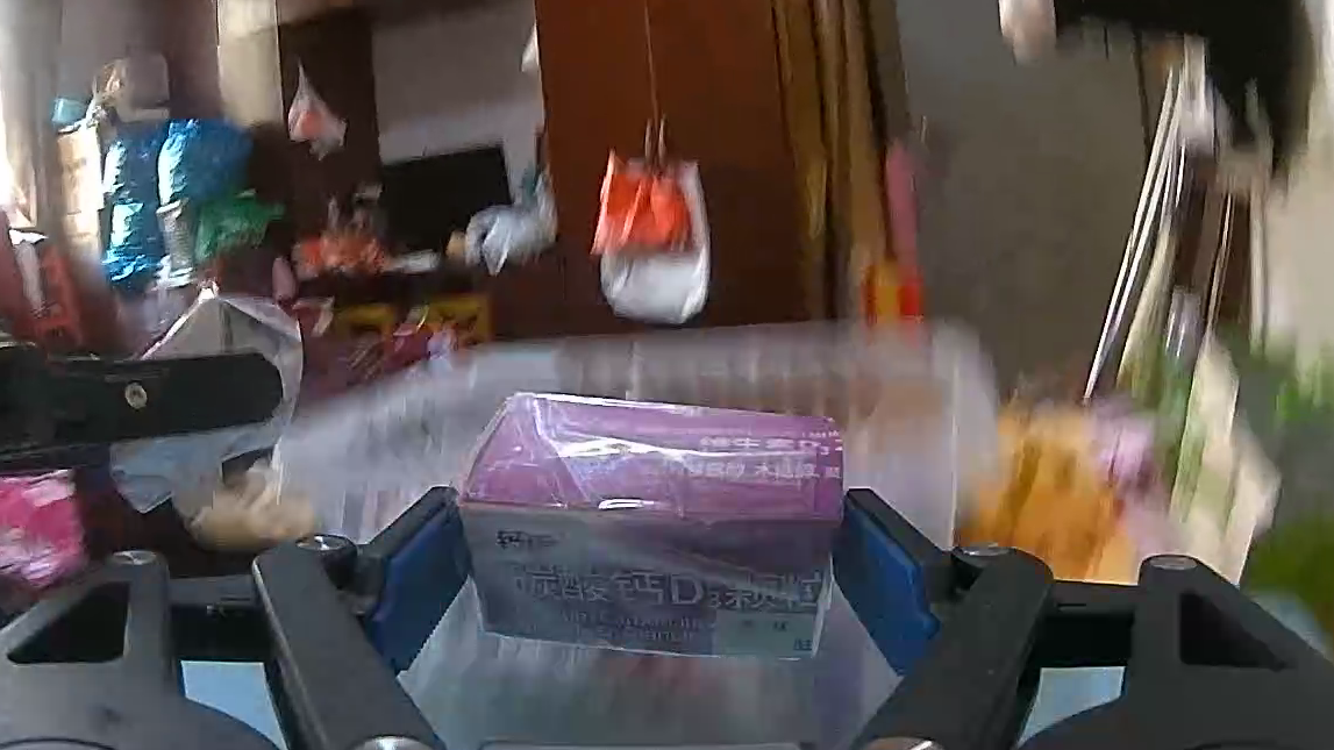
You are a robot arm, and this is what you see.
(1) Which is at less depth: the blue bag seen at [200, 155] or the purple plastic-wrapped box?
Solution: purple plastic-wrapped box
(2) Does the purple plastic-wrapped box measure less than 0.022 meters from side to side?
Solution: no
